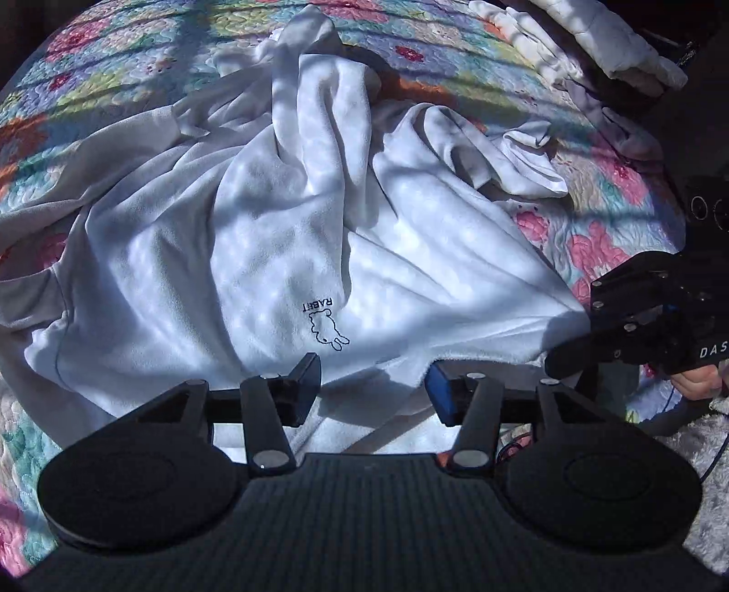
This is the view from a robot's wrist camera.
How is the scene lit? Bright sunlight with strong shadows
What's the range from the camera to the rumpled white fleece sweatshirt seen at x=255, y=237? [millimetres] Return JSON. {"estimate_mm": 250}
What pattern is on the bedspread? The bedspread has a colorful quilted floral pattern.
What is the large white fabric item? A fleece sweatshirt
